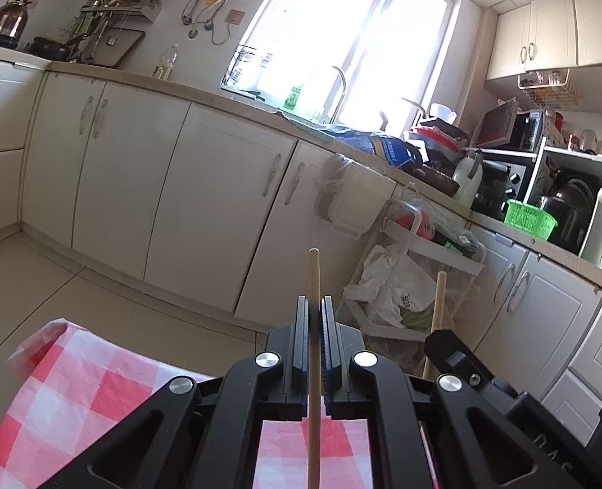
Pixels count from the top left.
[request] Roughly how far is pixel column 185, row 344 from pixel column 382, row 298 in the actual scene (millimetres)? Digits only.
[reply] 663
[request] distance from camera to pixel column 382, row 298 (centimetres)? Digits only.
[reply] 74.8
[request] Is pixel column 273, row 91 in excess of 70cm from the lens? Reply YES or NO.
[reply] YES.
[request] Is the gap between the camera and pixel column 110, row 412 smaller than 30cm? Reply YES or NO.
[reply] YES.
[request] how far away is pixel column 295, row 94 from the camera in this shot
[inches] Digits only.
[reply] 49.9
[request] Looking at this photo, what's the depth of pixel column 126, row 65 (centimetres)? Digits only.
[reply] 101.2
